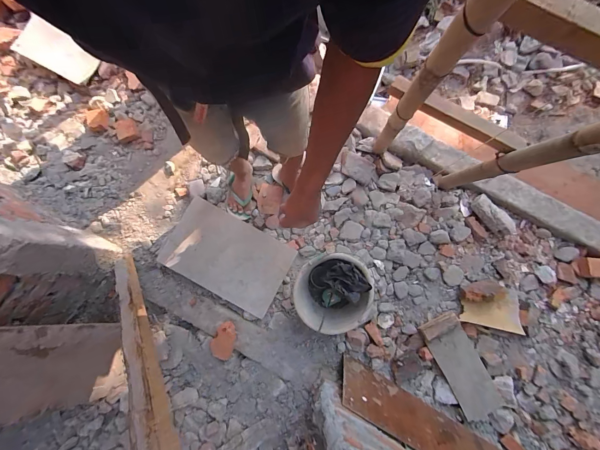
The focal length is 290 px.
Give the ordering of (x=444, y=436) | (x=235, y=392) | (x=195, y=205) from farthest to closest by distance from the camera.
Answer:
(x=195, y=205), (x=235, y=392), (x=444, y=436)

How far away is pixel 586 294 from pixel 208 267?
5.003 ft

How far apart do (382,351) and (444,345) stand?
237 mm

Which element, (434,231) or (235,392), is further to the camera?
(434,231)

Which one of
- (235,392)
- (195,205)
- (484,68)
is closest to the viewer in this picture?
(235,392)

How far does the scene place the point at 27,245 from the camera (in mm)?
749

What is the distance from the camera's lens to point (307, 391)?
1067 millimetres

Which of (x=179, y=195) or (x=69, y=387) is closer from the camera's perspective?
(x=69, y=387)

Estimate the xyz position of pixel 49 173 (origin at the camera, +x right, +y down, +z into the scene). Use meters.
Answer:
(-1.042, -0.216, 1.216)

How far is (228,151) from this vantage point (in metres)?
0.80

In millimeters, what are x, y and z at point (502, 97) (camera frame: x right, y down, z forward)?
(1130, -709, 1632)

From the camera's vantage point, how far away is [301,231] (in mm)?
1248

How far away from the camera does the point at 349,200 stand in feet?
4.15

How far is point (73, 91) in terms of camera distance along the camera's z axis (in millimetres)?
1271

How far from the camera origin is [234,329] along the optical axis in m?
1.12

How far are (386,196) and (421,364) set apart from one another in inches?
26.97

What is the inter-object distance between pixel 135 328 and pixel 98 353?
51.7 centimetres

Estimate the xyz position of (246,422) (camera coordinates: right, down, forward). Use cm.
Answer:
(-19.8, 73.3, 108.8)

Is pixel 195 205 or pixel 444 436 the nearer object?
pixel 444 436

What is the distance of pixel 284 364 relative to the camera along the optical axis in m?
1.09

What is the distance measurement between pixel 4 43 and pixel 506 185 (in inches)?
88.35

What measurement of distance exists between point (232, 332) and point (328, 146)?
35.12 inches

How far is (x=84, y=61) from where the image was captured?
49.54 inches
